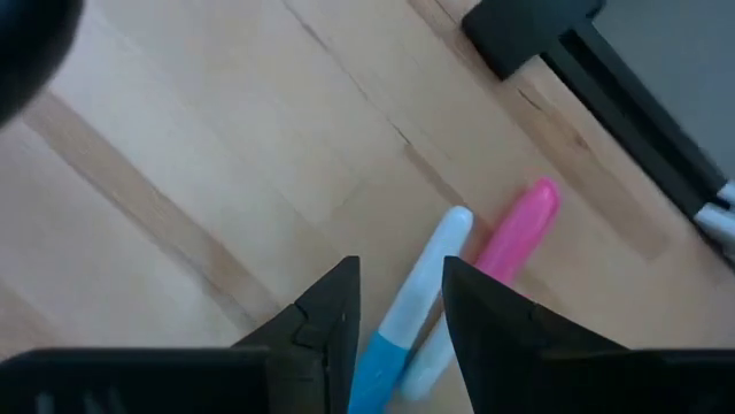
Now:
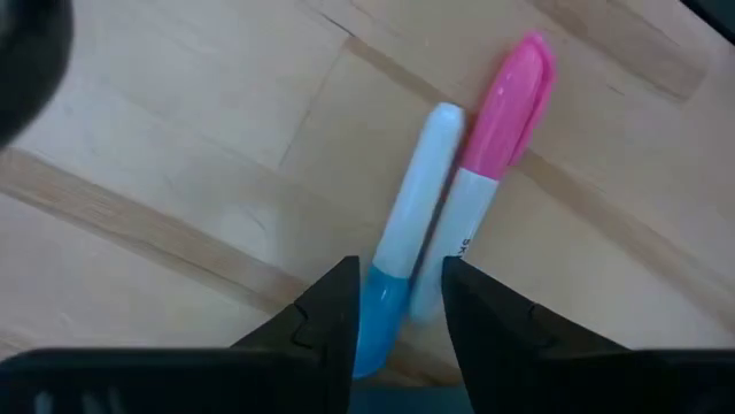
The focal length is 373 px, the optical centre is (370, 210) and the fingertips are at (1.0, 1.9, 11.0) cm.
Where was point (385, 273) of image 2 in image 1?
[387, 339]
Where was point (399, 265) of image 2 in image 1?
[399, 337]
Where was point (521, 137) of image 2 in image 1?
[522, 255]
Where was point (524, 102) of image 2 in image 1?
[533, 232]
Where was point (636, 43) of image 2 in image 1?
[621, 208]
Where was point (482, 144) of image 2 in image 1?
[495, 255]
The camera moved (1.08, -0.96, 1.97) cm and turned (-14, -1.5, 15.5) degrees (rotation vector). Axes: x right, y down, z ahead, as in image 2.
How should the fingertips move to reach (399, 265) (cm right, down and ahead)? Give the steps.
In image 1: (399, 337)
Lens distortion: small
With the camera's turn undone = (399, 337) rotated by (14, 1.5, -15.5) degrees = (427, 230)
Parallax in y = 230 - 265 = -35 px
Pixels from centre = 230 - 210 = 20 px
Depth = (focal length × move down - pixels from centre × move ahead) / parallax = (373 × (-0.96) - 20 × 1.97) / (-35) = (-358.08 - 39.4) / (-35) = -397.48 / (-35) = 11.4 cm
Right of the camera = (x - centre x) × depth / focal length = (399 - 370) × 11.4 / 373 = 0.9 cm
Down from the camera = (y - centre y) × depth / focal length = (265 - 210) × 11.4 / 373 = 1.7 cm
From the fingertips = (right, down, depth) - fingertips = (0.9, 1.7, 11.4) - (1.0, 1.9, 11.0) = (-0.1, -0.2, 0.4) cm
Is that point where the fingertips would close? yes
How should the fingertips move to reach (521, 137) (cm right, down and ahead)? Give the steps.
In image 1: (522, 255)
Lens distortion: small
With the camera's turn undone = (522, 255) rotated by (14, 1.5, -15.5) degrees = (530, 120)
Parallax in y = 120 - 137 = -17 px
Pixels from centre = 120 - 210 = -90 px
Depth = (focal length × move down - pixels from centre × move ahead) / parallax = (373 × (-0.96) - (-90) × 1.97) / (-17) = (-358.08 - (-177.3)) / (-17) = -180.78 / (-17) = 10.6 cm
Right of the camera = (x - centre x) × depth / focal length = (521 - 370) × 10.6 / 373 = 4.3 cm
Down from the camera = (y - centre y) × depth / focal length = (137 - 210) × 10.6 / 373 = -2.1 cm
From the fingertips = (right, down, depth) - fingertips = (4.3, -2.1, 10.6) - (1.0, 1.9, 11.0) = (3.3, -4.0, -0.4) cm
Is that point where the fingertips would close? no
